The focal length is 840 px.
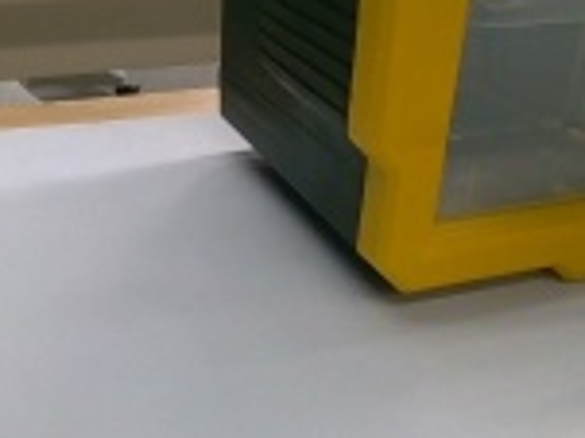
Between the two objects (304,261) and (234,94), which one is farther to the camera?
(234,94)

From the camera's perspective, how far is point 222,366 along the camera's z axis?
0.800 feet

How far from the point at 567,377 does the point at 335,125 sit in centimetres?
10.4

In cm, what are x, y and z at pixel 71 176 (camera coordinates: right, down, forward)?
(-9.6, -1.8, 35.7)

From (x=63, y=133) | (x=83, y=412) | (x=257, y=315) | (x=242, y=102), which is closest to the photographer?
(x=83, y=412)

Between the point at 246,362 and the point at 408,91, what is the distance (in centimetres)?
9.0

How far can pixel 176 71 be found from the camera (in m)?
1.508

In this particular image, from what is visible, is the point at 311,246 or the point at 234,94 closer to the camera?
the point at 311,246

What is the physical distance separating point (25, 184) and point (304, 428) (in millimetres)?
183

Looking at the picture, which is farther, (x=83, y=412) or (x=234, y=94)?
(x=234, y=94)

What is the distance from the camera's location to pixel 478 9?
236 mm

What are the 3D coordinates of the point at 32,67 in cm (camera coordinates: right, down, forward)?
(-44.1, -25.6, 139.3)

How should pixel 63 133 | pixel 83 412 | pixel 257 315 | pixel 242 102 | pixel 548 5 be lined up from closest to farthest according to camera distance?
pixel 83 412 < pixel 548 5 < pixel 257 315 < pixel 242 102 < pixel 63 133

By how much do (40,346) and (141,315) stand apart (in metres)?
0.034

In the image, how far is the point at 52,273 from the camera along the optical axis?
283 millimetres

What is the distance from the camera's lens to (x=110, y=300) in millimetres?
271

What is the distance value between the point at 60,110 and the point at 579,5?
12.51 inches

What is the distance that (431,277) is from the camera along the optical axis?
0.893ft

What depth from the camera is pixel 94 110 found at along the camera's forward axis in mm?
487

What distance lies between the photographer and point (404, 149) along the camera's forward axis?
24.6 cm

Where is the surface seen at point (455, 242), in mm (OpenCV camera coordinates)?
(50, 7, 271)

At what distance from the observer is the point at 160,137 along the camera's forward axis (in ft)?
1.322

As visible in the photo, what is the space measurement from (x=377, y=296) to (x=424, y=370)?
41mm
